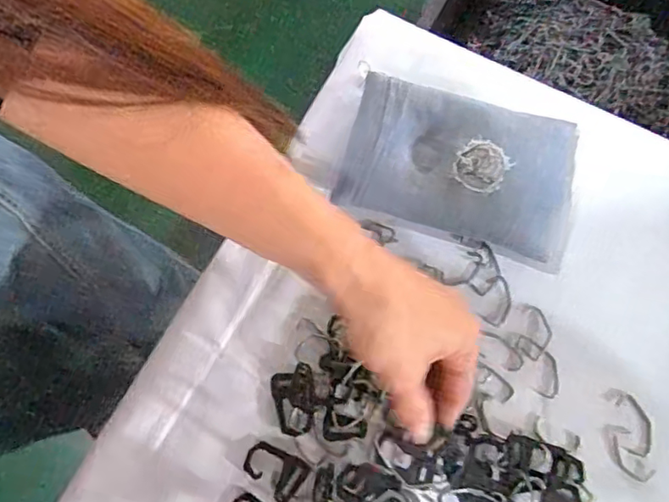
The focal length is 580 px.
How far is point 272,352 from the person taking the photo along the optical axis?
41.8 cm

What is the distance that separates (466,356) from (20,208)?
37.5cm

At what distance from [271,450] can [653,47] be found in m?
0.528

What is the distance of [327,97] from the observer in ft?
1.496

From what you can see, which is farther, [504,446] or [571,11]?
[571,11]

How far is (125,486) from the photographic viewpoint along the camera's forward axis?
1.311 ft

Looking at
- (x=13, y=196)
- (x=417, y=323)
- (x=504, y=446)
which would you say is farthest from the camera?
(x=13, y=196)

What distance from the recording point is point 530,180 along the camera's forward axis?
0.411 m

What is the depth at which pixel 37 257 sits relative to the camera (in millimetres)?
508

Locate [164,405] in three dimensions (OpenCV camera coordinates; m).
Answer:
(-0.119, 0.108, 0.414)

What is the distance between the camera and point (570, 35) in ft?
1.896

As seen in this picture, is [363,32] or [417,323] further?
[363,32]

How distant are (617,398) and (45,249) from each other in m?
0.475

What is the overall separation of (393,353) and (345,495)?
151mm

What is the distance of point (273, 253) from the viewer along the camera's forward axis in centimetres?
28.6

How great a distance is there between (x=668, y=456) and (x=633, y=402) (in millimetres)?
40

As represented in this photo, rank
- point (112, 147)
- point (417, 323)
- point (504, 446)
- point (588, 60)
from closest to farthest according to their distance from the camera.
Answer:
point (112, 147) → point (417, 323) → point (504, 446) → point (588, 60)

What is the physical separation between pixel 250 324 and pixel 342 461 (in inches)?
4.50

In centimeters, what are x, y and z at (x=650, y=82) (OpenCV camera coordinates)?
(31.4, -16.7, 55.9)

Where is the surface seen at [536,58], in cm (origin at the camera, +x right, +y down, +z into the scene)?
(21.0, -20.0, 58.7)

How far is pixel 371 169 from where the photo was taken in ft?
1.406

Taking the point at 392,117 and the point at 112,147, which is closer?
the point at 112,147

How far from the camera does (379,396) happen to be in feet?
1.327
